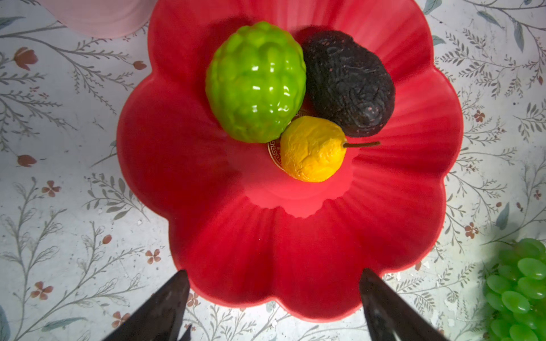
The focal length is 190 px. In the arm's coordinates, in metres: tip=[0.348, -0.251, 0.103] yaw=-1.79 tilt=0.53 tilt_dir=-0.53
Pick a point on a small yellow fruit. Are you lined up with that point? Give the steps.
Small yellow fruit: at (311, 149)
Spot straight below the gripper: (256, 237)
Offset right in the picture ≈ 0.035 m
Offset up in the picture ≈ 0.066 m
Picture right, in the arm's axes = (cos(yaw), sin(yaw)) = (cos(-1.79), sin(-1.79)) = (-0.217, -0.976)
Picture up, in the arm's axes = (-sin(yaw), cos(yaw)) = (0.976, -0.217)
Move = offset right × picture right + offset up × picture up = 0.035 × (-0.217, -0.976) + 0.066 × (0.976, -0.217) = (0.057, -0.048) m
Target = tip + move = (0.348, -0.251) + (0.057, -0.048) = (0.405, -0.299) m
Length of the move = √(0.057² + (-0.048)²) = 0.075 m
Lined up (within 0.02 m)? 0.075 ≥ 0.02, so no
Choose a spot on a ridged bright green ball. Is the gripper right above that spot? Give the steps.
Ridged bright green ball: at (255, 82)
Spot straight below the gripper: (256, 237)
Offset right in the picture ≈ -0.006 m
Offset up in the picture ≈ 0.098 m
Picture right, in the arm's axes = (cos(yaw), sin(yaw)) = (cos(-1.79), sin(-1.79)) = (-0.217, -0.976)
Picture up, in the arm's axes = (-sin(yaw), cos(yaw)) = (0.976, -0.217)
Move = offset right × picture right + offset up × picture up = -0.006 × (-0.217, -0.976) + 0.098 × (0.976, -0.217) = (0.097, -0.015) m
Target = tip + move = (0.348, -0.251) + (0.097, -0.015) = (0.445, -0.266) m
Length of the move = √(0.097² + (-0.015)²) = 0.098 m
Lined up (within 0.02 m)? 0.098 ≥ 0.02, so no
